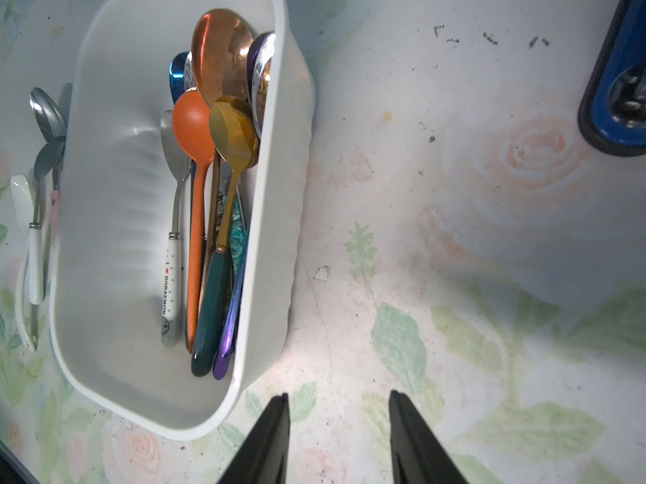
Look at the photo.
Does the camera see point (x=390, y=361) at a greater distance than point (x=72, y=465)?

Nope

Is point (x=469, y=71) or point (x=335, y=109) the nearer one?

point (x=469, y=71)

Which is nearest the camera out of point (x=173, y=242) and point (x=80, y=131)?

point (x=80, y=131)

Where along the depth axis is point (x=441, y=210), counting from the camera, in centimetres?

16.3

